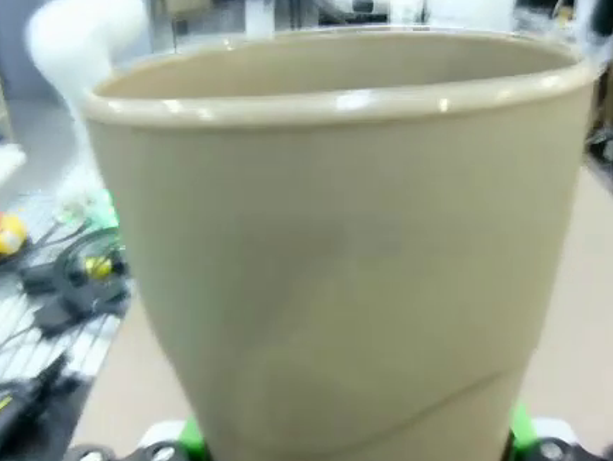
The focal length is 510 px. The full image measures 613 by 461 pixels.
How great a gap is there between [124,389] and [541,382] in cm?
34.1

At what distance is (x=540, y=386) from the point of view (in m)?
0.367

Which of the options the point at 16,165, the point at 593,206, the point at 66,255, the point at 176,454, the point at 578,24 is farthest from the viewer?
the point at 578,24

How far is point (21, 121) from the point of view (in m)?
3.604

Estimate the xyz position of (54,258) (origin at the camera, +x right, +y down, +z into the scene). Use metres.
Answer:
(-0.395, 0.044, 0.733)

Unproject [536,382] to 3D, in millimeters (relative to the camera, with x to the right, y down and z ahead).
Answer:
(183, 124, 370)

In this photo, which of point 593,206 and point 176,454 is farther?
point 593,206

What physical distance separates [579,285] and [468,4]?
11.658 feet

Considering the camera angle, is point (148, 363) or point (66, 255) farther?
point (66, 255)

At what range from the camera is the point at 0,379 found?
1.894ft

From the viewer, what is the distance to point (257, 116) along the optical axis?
0.048 meters

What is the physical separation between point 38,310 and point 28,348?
0.064 meters

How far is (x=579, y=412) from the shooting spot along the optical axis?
0.339 m

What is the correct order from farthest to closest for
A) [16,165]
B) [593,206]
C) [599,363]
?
[16,165] > [593,206] > [599,363]

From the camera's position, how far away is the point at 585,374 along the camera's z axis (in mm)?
370

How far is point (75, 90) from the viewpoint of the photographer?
0.694 m

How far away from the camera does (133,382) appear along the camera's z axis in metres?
0.399

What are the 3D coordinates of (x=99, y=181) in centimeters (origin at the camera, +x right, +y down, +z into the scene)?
(-34.5, -8.0, 80.1)

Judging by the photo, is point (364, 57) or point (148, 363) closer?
point (364, 57)

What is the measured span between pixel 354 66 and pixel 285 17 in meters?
3.847

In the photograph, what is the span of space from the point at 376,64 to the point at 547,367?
0.359 m

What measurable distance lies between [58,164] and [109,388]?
9.350 ft

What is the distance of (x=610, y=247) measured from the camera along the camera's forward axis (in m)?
0.510
